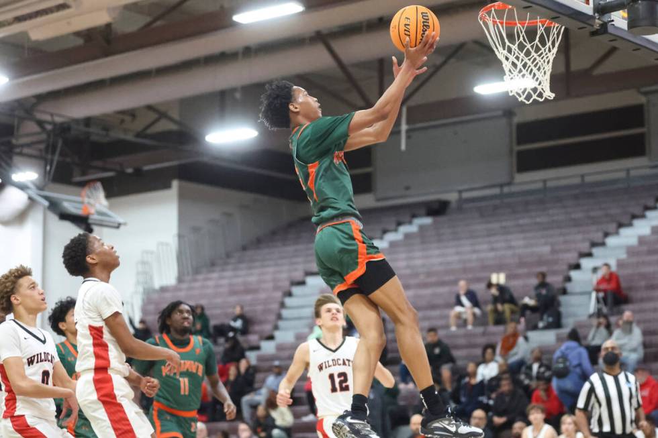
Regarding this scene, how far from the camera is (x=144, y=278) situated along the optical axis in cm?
2720

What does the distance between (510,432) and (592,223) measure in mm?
8516

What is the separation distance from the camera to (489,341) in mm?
17734

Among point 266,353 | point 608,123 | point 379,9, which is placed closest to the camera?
point 379,9

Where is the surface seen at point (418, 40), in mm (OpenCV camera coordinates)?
(509, -1015, 5680)

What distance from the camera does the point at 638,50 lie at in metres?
8.07

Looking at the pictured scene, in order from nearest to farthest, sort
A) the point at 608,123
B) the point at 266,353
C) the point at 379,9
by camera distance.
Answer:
the point at 379,9, the point at 266,353, the point at 608,123

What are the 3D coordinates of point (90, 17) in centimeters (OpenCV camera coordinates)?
(-390, -330, 1633)

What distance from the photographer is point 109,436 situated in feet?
20.8

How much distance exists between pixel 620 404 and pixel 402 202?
16.7m

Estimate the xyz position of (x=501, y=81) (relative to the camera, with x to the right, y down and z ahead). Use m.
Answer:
(3.71, -2.95, 21.44)

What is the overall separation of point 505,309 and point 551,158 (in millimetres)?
8875

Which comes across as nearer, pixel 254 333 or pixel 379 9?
pixel 379 9

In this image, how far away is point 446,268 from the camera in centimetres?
2139

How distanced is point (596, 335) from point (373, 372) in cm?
1118

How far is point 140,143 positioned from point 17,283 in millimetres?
20948

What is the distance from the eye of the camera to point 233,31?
690 inches

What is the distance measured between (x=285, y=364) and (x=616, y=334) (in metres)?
6.74

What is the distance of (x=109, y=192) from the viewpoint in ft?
94.1

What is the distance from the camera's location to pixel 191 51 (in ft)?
60.0

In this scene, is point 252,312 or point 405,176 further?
point 405,176

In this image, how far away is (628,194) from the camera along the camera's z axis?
903 inches

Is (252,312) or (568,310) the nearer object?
(568,310)
